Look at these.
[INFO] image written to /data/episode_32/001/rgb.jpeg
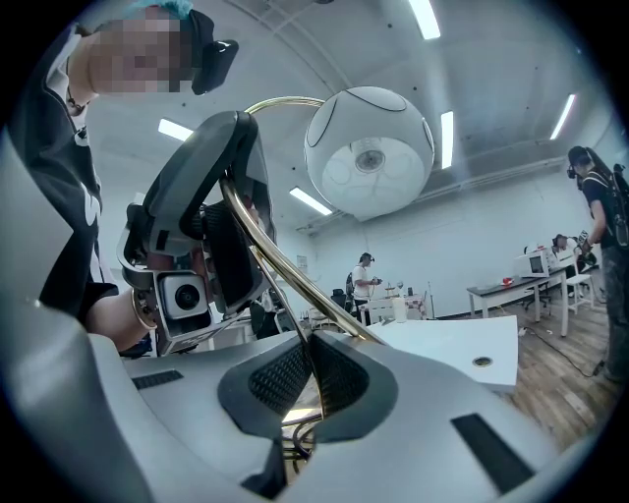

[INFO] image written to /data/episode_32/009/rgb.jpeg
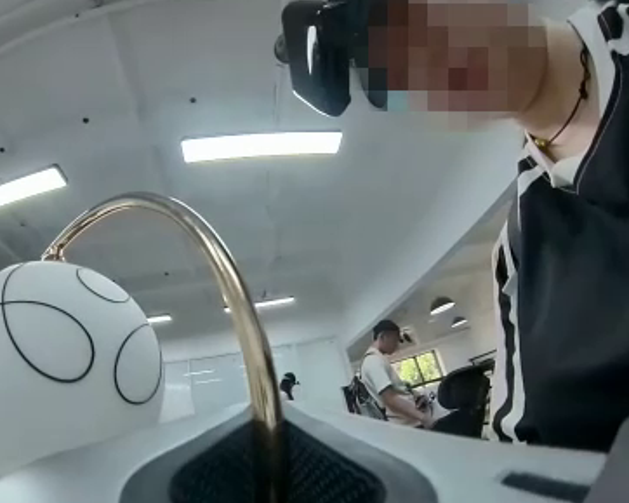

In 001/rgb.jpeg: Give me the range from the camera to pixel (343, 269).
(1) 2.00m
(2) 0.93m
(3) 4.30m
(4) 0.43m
(3)
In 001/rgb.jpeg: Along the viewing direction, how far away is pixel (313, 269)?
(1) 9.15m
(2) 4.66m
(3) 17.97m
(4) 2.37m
(2)
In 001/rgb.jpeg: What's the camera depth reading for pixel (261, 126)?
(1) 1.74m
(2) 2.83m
(1)
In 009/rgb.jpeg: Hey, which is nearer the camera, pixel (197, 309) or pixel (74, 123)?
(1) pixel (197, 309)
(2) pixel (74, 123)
(2)
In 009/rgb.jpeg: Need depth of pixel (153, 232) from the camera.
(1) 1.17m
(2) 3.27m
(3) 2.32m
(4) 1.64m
(2)
